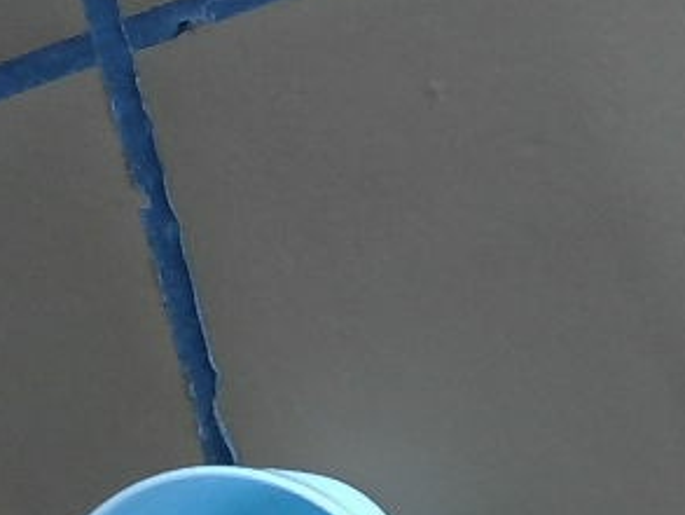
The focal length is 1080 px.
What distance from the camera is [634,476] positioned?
26.5cm

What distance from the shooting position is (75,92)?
0.297 metres

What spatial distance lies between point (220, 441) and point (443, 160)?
0.306 ft

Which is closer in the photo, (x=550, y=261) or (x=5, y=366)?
(x=550, y=261)

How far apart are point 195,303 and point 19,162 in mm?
64

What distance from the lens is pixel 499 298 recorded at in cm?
27.4

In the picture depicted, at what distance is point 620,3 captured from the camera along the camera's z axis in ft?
0.904

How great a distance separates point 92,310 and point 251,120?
0.220ft

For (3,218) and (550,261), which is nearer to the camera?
(550,261)

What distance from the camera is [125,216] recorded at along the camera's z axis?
0.292 m

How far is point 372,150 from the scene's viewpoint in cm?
28.2

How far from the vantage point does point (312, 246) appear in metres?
0.283

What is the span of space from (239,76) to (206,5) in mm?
22

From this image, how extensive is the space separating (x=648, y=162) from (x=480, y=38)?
52 millimetres

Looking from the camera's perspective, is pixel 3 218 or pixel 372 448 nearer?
pixel 372 448

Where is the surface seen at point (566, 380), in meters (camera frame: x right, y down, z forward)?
(0.055, 0.031, 0.270)

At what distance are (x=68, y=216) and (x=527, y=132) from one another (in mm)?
124

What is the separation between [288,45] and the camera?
28.8 cm

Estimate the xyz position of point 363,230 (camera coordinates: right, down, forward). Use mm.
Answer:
(5, -7, 281)

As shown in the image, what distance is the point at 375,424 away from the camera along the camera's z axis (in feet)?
0.906

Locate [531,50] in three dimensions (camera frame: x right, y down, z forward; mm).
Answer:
(48, -52, 278)
